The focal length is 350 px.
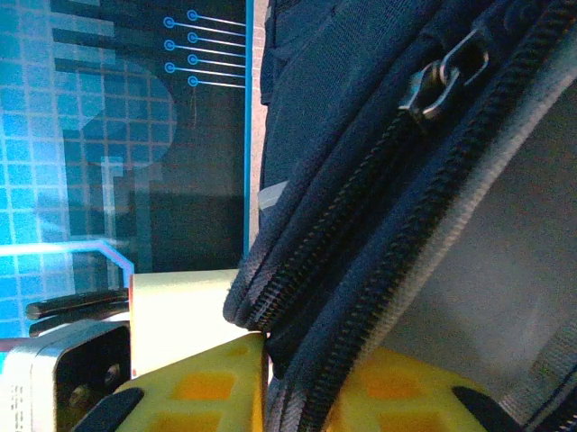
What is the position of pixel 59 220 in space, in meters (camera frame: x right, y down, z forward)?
(-0.379, 0.002, 0.576)

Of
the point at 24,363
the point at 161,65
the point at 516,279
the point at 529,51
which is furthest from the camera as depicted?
the point at 161,65

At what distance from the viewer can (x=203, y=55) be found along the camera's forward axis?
62.4cm

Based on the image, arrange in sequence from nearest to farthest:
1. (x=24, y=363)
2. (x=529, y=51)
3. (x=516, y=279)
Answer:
(x=529, y=51), (x=516, y=279), (x=24, y=363)

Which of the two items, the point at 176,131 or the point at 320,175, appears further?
the point at 176,131

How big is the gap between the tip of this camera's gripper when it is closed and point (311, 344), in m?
0.030

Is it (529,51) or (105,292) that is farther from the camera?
(105,292)

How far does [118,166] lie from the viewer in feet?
1.962

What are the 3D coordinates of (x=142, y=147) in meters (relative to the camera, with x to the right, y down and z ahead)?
(-0.254, -0.126, 0.609)

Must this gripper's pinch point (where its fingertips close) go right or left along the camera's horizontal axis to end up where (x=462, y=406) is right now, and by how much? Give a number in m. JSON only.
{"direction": "right", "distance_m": 0.027}

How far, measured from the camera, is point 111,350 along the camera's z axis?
157 millimetres

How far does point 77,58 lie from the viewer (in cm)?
54.9

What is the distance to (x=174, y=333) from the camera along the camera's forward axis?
1.702 ft

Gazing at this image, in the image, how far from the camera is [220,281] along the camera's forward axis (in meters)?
0.572

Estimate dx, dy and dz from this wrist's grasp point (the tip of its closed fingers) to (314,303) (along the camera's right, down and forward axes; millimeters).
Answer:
(4, -17, -19)

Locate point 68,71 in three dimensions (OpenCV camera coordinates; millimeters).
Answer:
(-347, -232, 547)

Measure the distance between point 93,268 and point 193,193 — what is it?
21.5 centimetres

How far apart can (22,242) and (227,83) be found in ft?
1.431

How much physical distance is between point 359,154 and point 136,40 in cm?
64.1

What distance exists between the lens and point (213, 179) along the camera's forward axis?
66.8cm

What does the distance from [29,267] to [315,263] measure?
26.02 inches

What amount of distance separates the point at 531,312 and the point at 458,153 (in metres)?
0.073

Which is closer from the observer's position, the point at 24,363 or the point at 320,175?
the point at 320,175

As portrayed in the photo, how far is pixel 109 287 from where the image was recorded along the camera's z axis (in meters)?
0.624

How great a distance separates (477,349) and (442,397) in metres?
0.056

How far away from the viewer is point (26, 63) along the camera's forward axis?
52.5cm

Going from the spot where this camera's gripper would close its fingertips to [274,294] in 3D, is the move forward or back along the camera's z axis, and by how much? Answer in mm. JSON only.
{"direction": "back", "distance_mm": 19}
